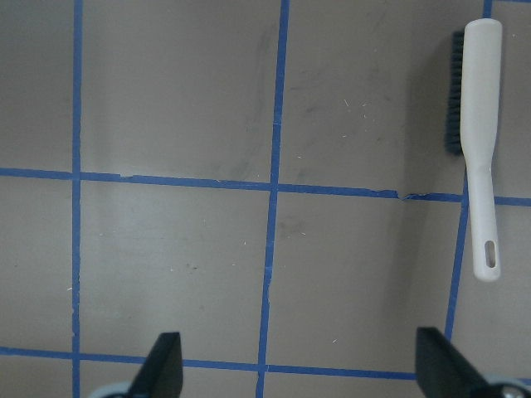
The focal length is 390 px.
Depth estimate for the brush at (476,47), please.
400 millimetres
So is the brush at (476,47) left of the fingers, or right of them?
right
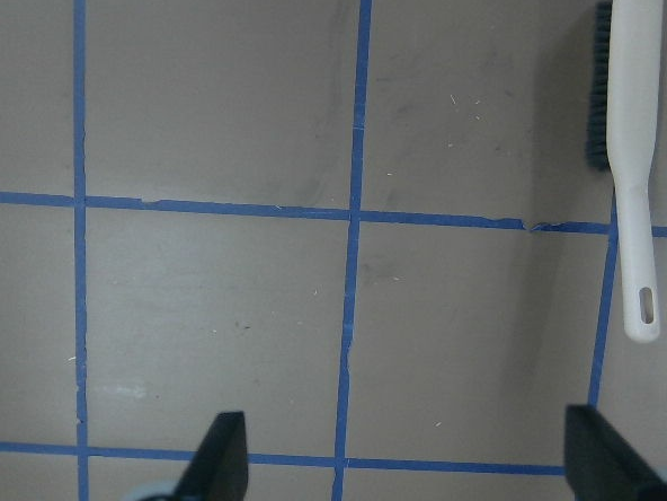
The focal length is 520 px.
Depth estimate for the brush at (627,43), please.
401 millimetres
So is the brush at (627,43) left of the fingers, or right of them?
right
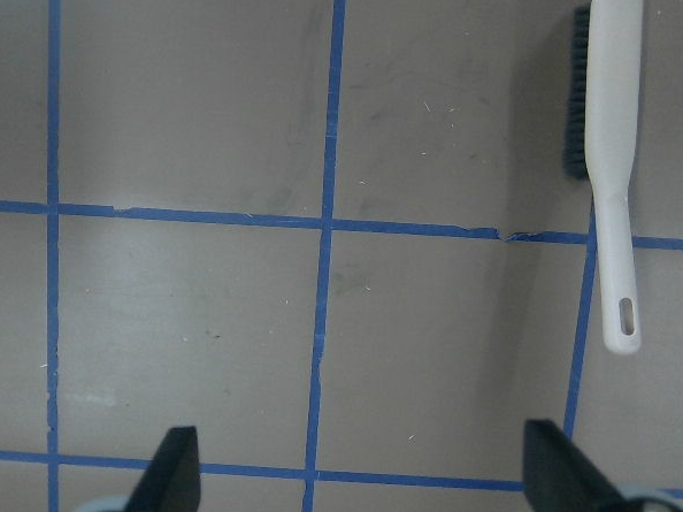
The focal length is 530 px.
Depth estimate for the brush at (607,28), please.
399 millimetres
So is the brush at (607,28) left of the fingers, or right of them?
right
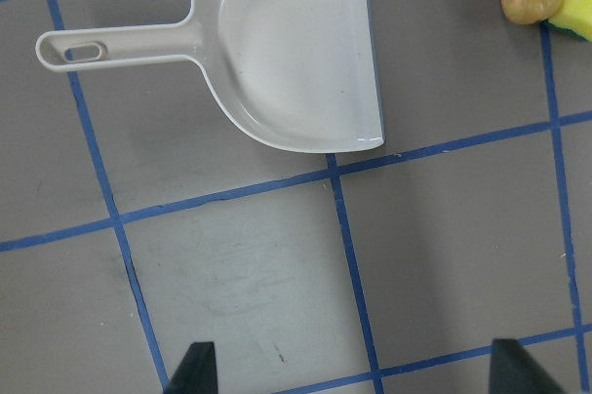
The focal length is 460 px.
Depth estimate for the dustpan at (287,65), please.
459 millimetres
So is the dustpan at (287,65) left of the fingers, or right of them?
left
